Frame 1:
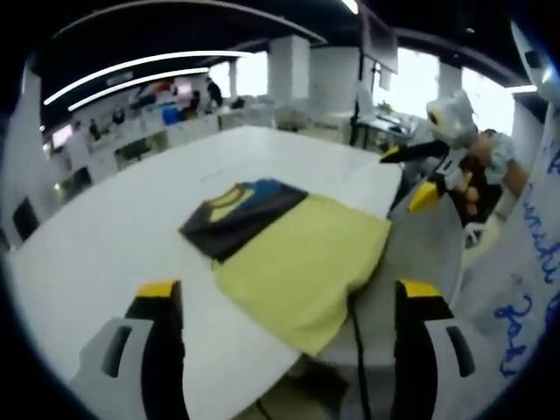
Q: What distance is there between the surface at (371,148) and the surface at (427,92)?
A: 7.9 ft
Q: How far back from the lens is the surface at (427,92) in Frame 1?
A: 8.8 ft
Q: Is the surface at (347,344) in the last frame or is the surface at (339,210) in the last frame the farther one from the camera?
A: the surface at (339,210) in the last frame
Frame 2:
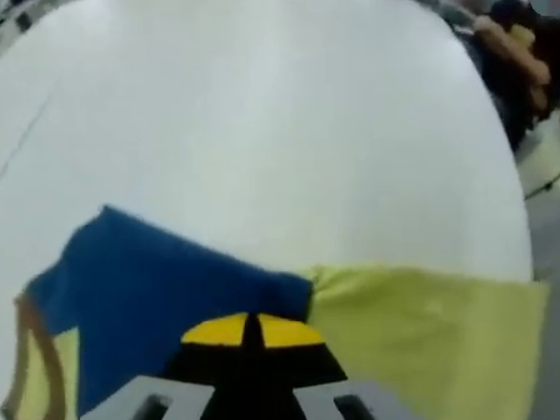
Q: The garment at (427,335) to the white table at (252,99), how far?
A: 0.7 ft
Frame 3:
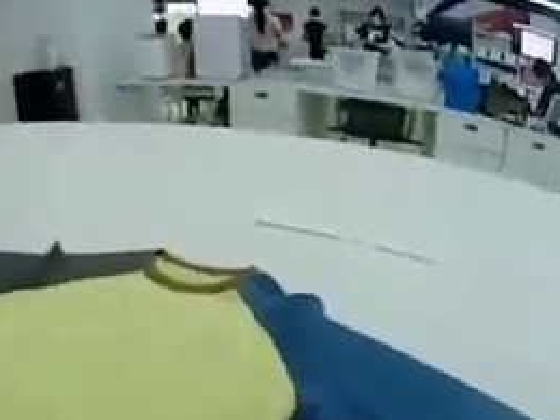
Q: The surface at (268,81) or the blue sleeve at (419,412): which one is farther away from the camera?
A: the surface at (268,81)
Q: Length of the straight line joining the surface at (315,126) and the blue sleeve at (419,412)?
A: 8.7 ft
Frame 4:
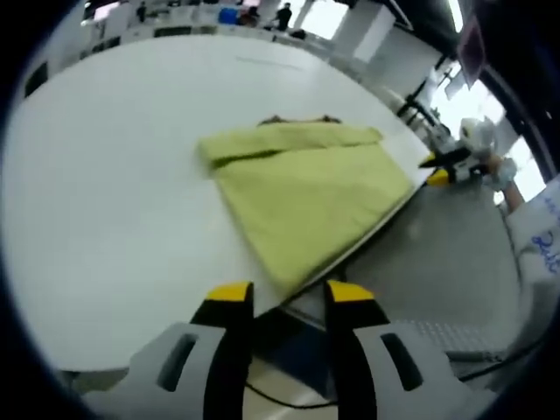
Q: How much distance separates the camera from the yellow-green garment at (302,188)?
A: 0.6 ft
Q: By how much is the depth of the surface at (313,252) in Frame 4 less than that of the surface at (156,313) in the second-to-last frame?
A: 0.9 ft
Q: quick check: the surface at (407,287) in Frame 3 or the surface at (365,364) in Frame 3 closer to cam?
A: the surface at (365,364) in Frame 3
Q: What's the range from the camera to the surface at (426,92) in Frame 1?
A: 8.8 ft
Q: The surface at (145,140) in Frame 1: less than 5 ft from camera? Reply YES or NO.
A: NO
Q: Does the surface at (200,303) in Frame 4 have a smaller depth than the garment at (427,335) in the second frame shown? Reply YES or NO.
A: YES
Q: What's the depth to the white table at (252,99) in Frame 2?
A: 0.7 ft
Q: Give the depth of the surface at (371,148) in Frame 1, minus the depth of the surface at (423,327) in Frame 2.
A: 8.1 ft
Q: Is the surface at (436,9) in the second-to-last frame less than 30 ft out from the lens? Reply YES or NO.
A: YES
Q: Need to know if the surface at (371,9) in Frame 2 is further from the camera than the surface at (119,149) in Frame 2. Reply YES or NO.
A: YES
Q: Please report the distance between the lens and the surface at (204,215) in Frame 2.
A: 0.6 ft
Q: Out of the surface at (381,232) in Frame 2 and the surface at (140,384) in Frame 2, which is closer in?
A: the surface at (140,384) in Frame 2
